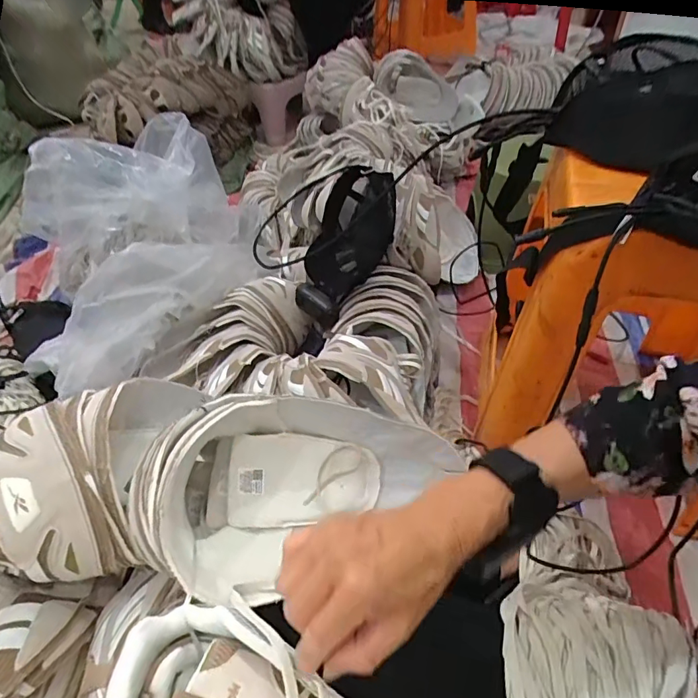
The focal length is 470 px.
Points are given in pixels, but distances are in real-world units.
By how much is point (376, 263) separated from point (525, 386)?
394 millimetres

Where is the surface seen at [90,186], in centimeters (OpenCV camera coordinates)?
(-49.0, -30.9, 90.1)

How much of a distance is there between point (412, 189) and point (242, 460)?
62.2 centimetres

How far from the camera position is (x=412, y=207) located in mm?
900

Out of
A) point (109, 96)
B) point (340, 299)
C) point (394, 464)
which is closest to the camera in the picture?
point (394, 464)

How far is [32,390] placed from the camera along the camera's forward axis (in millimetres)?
899

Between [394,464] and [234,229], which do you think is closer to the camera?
[394,464]

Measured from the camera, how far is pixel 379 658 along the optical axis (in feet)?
0.886

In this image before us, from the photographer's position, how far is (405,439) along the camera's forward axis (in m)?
0.447

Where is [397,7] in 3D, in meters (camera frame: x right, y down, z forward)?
(0.168, -1.179, 1.640)

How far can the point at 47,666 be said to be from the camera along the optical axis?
1.276ft

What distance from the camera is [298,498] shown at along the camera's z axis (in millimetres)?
453

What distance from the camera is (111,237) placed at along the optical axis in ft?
3.020

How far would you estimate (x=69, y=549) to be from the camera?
40.8cm

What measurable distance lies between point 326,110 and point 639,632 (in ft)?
4.044

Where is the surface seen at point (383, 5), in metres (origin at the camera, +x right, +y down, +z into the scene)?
(0.121, -1.194, 1.651)

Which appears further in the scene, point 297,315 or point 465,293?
point 465,293

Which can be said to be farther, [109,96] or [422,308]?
[109,96]

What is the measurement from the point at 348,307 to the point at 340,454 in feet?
1.329

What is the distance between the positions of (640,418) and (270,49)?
145.9 cm

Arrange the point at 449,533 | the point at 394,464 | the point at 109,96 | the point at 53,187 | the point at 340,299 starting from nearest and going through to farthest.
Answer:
the point at 449,533 < the point at 394,464 < the point at 340,299 < the point at 53,187 < the point at 109,96

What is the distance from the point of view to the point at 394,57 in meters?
1.062

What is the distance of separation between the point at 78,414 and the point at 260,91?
4.253 feet
